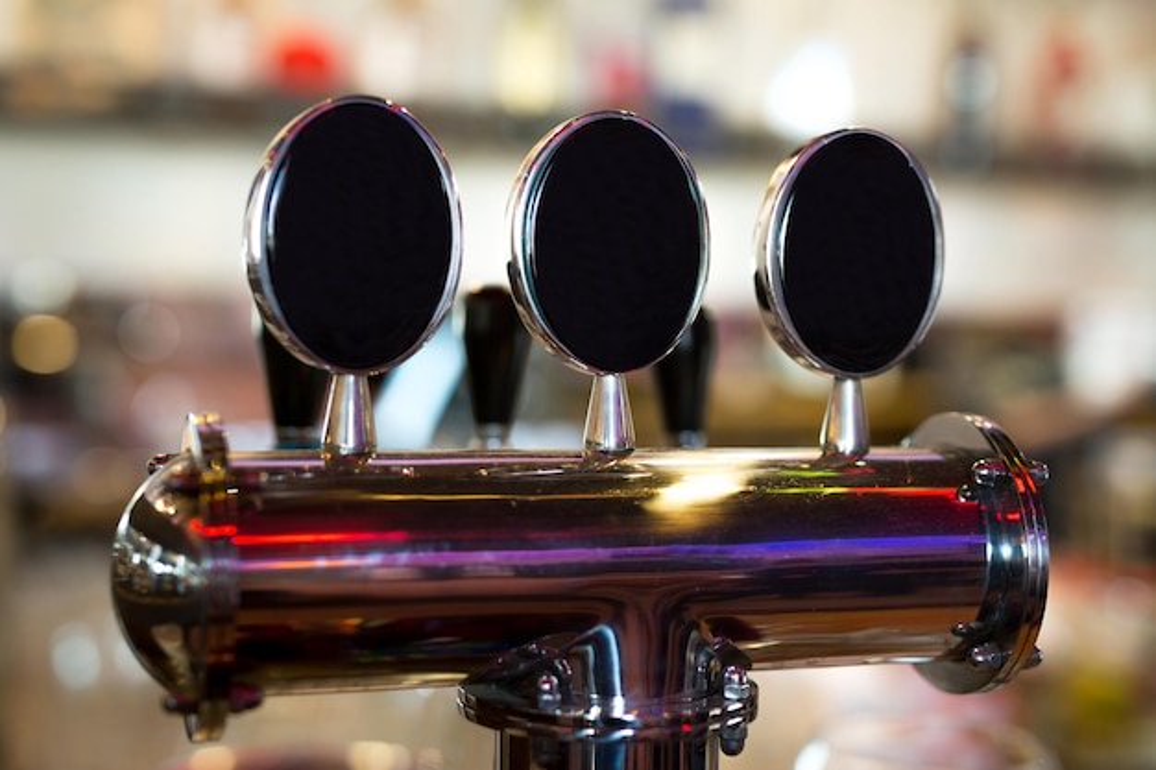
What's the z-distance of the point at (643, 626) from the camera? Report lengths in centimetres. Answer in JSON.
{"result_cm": 79}

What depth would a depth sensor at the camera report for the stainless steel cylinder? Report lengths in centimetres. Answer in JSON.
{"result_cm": 77}

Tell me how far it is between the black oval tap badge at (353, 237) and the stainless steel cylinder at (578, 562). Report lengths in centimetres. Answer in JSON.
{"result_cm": 15}

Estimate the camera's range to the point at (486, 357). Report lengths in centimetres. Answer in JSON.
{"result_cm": 91}

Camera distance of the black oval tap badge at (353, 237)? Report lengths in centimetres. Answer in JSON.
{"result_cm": 77}

